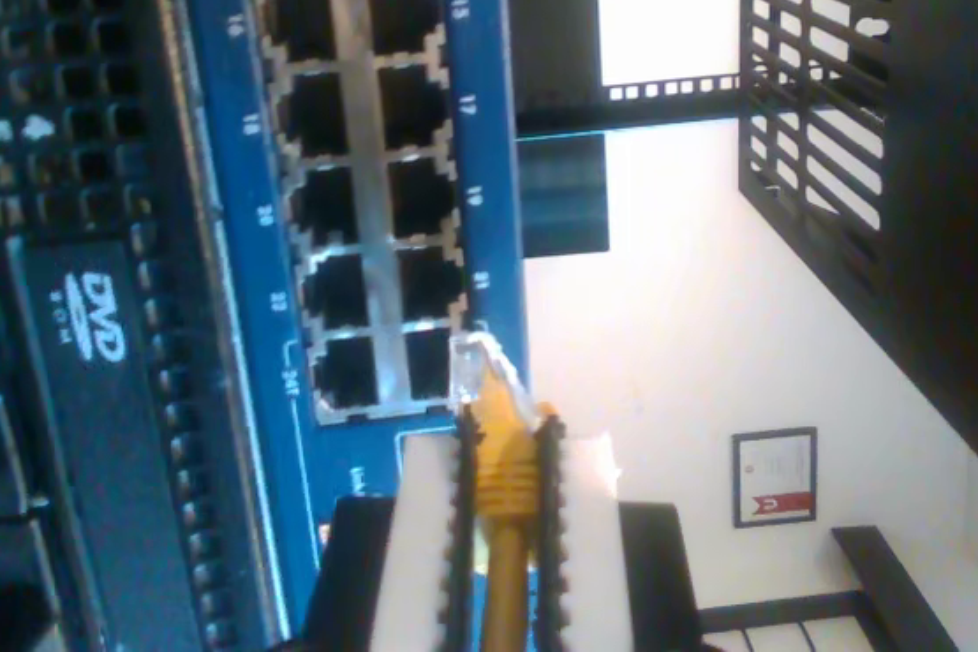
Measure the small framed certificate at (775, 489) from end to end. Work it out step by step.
Physical size ≈ 34.3 cm
Opposite edges: (774, 433), (776, 525)
Size in pixels = sqrt((776 - 774)^2 + (525 - 433)^2) = 92 px
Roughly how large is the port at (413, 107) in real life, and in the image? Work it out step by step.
Physical size ≈ 1.2 cm
Opposite edges: (409, 65), (418, 144)
Size in pixels = sqrt((418 - 409)^2 + (144 - 65)^2) = 80 px
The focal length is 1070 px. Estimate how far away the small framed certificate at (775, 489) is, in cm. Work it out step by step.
Depth = focal length * physical size / size in pixels = 1070 * 34.3 / 92 = 398.9 cm
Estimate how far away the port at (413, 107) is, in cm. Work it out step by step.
Depth = focal length * physical size / size in pixels = 1070 * 1.2 / 80 = 16.1 cm
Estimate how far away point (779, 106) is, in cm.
53.8
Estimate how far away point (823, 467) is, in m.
3.77
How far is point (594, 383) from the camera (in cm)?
324.6
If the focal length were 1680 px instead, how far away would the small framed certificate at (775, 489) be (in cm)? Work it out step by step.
Depth = focal length * physical size / size in pixels = 1680 * 34.3 / 92 = 626.3 cm
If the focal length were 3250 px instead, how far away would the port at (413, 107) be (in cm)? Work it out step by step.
Depth = focal length * physical size / size in pixels = 3250 * 1.2 / 80 = 48.8 cm
